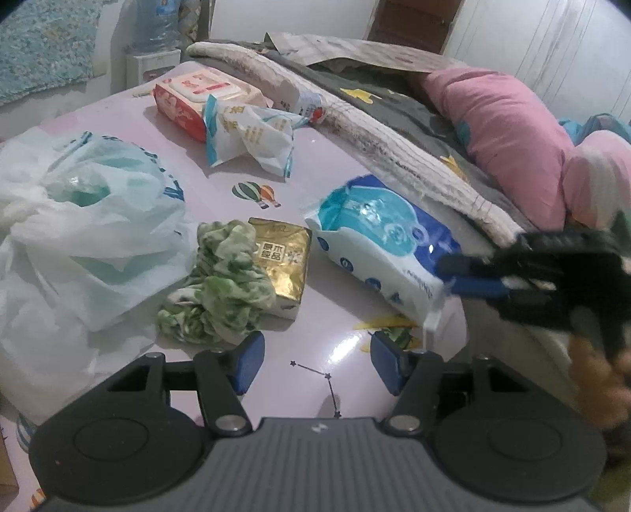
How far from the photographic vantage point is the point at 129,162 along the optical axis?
6.23 inches

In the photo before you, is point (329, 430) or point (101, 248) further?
point (101, 248)

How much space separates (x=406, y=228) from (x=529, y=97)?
1.499 feet

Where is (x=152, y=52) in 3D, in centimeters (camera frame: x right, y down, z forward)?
(-88.7, -115.4, 106.2)

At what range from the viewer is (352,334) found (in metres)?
0.21

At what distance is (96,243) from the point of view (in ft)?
0.41

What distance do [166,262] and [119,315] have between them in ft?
0.15

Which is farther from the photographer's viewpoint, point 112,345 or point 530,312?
point 530,312

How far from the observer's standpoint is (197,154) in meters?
0.31

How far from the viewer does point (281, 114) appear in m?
0.30

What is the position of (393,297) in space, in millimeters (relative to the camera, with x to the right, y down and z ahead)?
(57, 22, 219)

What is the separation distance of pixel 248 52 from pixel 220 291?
53.0 cm

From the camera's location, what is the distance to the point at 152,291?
15.9cm

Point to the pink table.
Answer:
[316,197]

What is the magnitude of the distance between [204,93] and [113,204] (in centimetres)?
28.2

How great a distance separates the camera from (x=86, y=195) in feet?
0.42

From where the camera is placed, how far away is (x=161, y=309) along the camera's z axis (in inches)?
6.86
